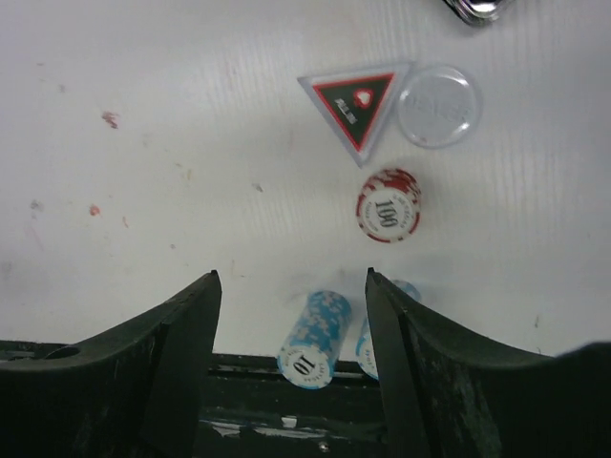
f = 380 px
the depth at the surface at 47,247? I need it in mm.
roughly 387 millimeters

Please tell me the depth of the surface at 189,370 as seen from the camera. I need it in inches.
roughly 4.1 inches

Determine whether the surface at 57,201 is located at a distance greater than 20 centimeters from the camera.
yes

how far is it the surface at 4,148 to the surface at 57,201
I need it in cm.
roughly 6.9 centimeters

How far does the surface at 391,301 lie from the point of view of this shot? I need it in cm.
roughly 10.9 centimeters

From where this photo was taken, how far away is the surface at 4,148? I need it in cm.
roughly 35.2 centimeters

